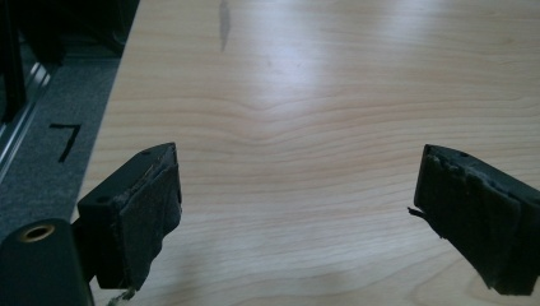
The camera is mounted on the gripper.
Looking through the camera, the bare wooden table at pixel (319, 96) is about 19.3 cm away.
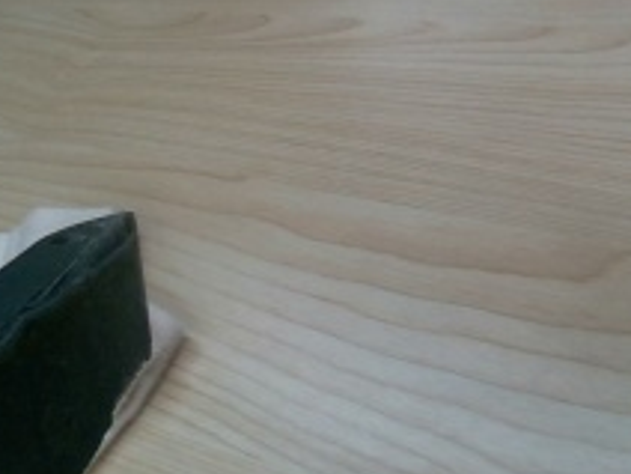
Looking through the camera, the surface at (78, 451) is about 7.8 cm away.
